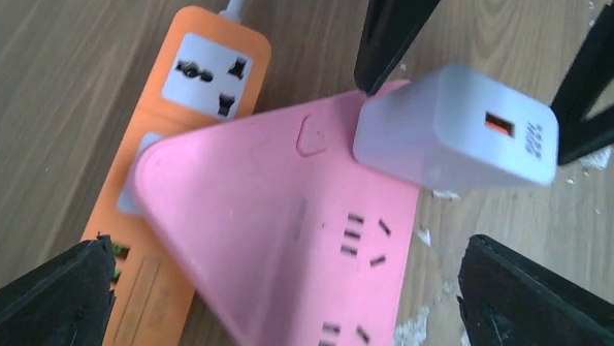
The distance separating the orange power strip from the fingertips is 10.7 centimetres.
The left/right gap between the gripper fingers and the white charger measures 5.1 centimetres to the right.
Along where the gripper points, the separation between its tips and the white charger is 3.7 centimetres.
The pink triangular socket @ [289, 233] has a depth from the camera of 15.5 centimetres.
To aim directly at the white charger, the end effector must shift, in its own camera frame, up.
The left/right displacement of the pink triangular socket @ [289, 233] relative to the tool tip is 0.2 centimetres to the right.
